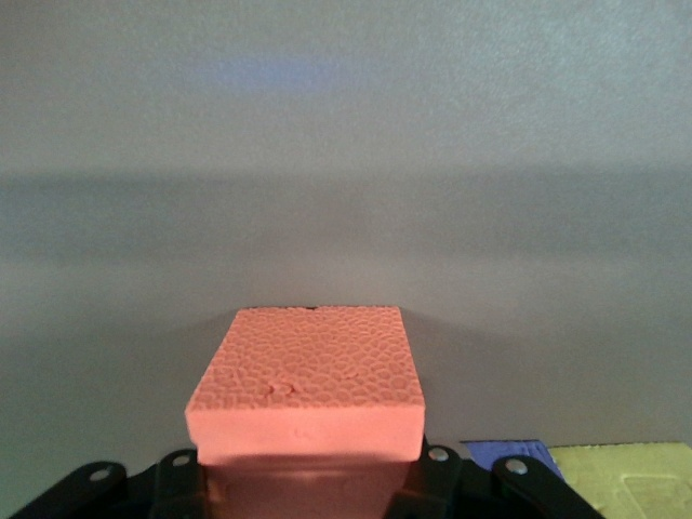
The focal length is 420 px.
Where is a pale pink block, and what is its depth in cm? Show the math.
Pixel: (304, 384)
Edges: (196, 389), (419, 381)
Apparent size = √((419 − 196)² + (389 − 381)²) = 223 px
Actual size ≈ 6.0 cm
Depth = focal length × actual size ÷ apparent size = 420 × 6.0 ÷ 223 = 11.3 cm
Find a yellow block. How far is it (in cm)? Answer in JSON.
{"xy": [633, 480], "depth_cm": 16.1}
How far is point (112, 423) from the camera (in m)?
0.175
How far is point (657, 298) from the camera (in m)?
0.154
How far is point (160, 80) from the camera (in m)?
0.131
